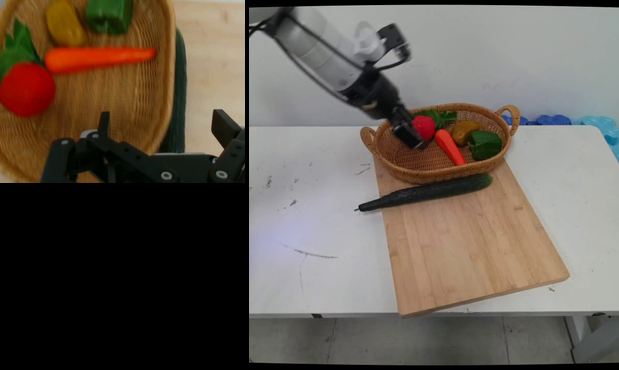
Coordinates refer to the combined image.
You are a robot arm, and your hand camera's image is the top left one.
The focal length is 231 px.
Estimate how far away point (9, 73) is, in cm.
33.6
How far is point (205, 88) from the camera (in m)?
0.37
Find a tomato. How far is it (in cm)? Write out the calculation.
Pixel: (27, 89)
Endpoints: (12, 112), (43, 67)
Apparent size = √((43 − 12)² + (112 − 67)²) = 55 px
Real size ≈ 8.1 cm
Distance = focal length × real size / apparent size = 231 × 8.1 / 55 = 34.0 cm
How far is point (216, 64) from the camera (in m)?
0.38
